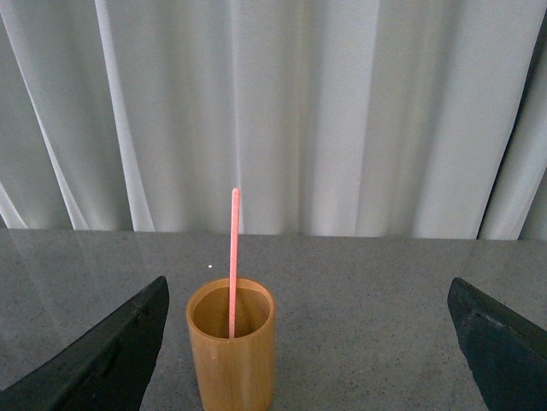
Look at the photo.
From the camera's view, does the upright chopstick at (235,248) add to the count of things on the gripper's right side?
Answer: no
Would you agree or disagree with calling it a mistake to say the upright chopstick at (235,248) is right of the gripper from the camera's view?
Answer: agree
